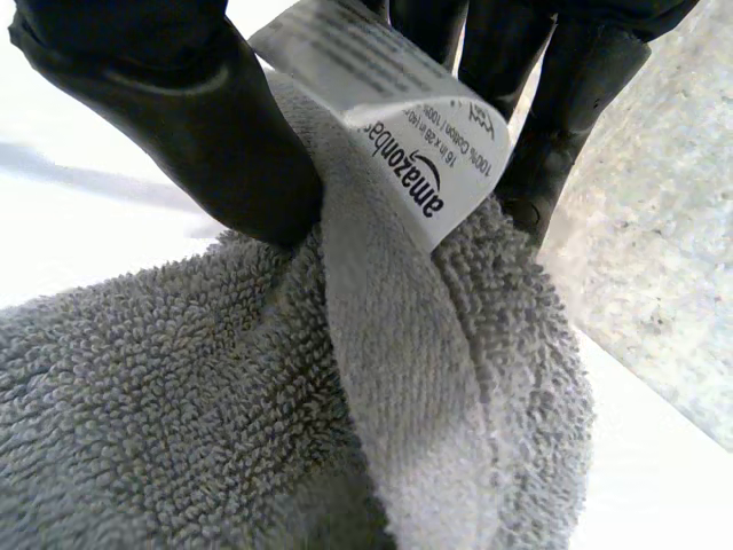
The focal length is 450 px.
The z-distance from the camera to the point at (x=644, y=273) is 23.4 inches.
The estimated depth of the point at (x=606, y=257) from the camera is 24.4 inches.
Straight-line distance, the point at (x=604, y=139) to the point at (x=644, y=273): 7.5 inches.
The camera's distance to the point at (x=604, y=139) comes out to 24.1 inches.
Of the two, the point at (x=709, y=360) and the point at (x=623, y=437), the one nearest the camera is the point at (x=623, y=437).
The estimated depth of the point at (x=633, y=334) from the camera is 23.8 inches.
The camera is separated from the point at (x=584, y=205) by 24.9 inches.
